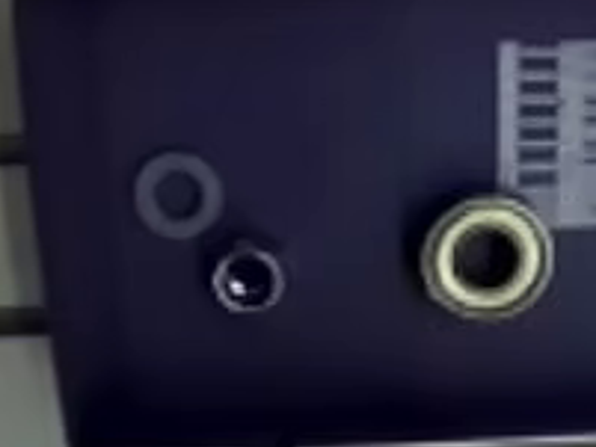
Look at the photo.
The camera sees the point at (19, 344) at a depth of 31.9 cm.
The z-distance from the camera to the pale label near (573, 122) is 28.9 cm.
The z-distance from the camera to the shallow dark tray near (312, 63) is 28.7 cm.
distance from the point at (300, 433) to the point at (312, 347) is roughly 2.5 cm
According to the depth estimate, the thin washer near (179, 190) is 29.7 cm from the camera.
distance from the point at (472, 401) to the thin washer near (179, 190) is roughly 10.0 cm
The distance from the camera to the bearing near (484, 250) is 29.6 cm.
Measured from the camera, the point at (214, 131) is 29.3 cm away.
